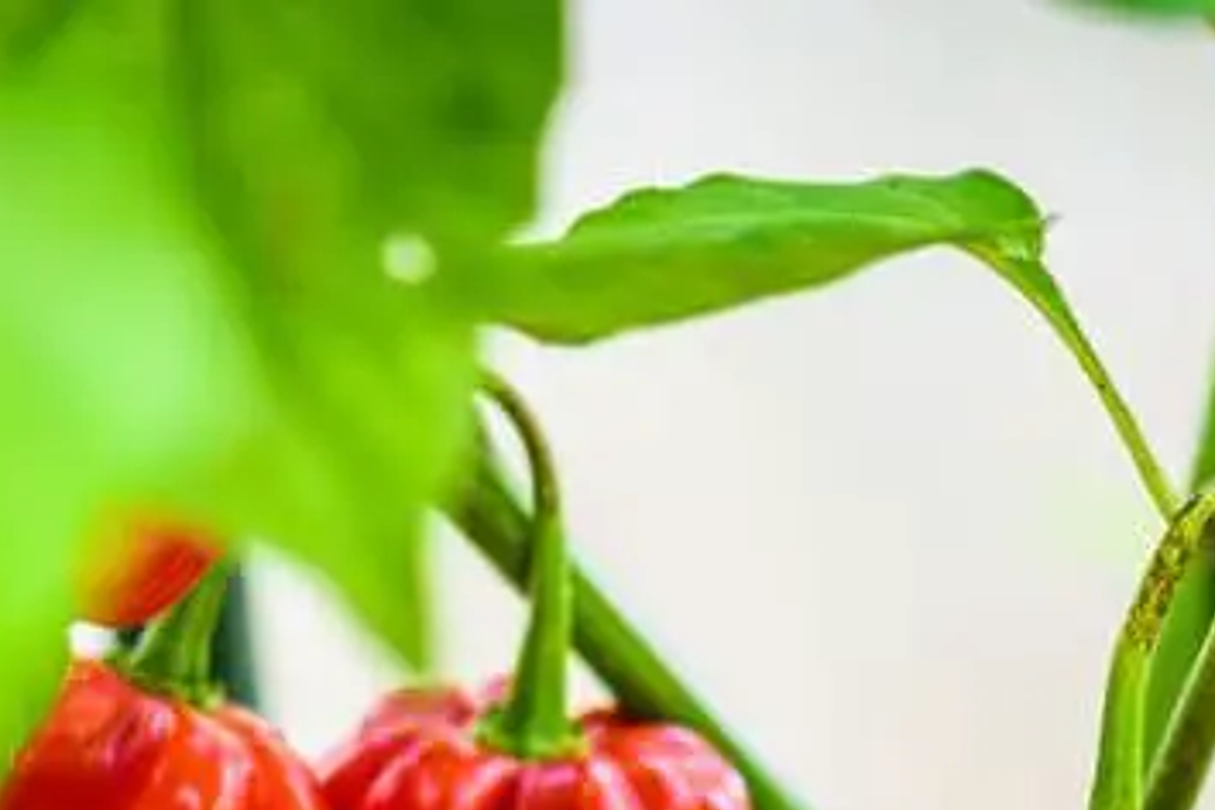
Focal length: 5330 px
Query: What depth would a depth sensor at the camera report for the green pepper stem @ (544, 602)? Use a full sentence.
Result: The range from the camera to the green pepper stem @ (544, 602) is 15.7 inches.
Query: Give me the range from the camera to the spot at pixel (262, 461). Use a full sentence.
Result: In this image, the depth of the spot at pixel (262, 461) is roughly 11.4 inches.
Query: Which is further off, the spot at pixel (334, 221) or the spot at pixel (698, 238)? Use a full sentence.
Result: Measured from the camera, the farther of the spot at pixel (334, 221) and the spot at pixel (698, 238) is the spot at pixel (698, 238).
